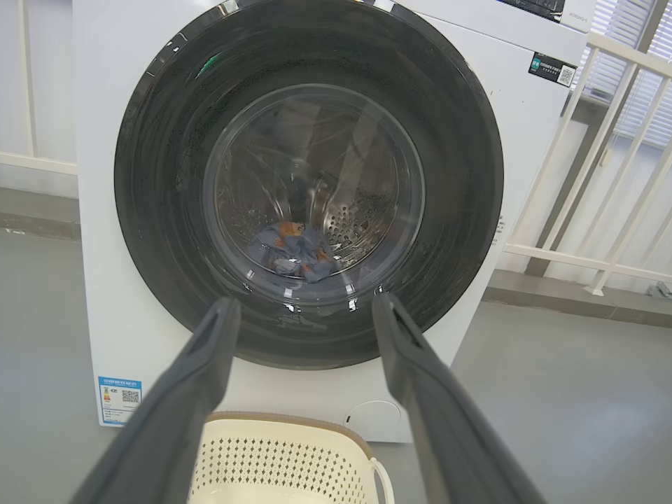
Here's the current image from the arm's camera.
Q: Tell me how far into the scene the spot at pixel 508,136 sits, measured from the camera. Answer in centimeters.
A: Its depth is about 44 cm.
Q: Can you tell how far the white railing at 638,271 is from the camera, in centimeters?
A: 127 cm.
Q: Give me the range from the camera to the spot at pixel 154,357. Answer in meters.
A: About 0.48 m from the camera.
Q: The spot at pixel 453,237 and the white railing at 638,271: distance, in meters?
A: ~1.27 m
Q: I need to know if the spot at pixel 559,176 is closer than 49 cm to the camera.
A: No
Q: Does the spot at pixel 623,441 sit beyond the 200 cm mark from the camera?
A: No
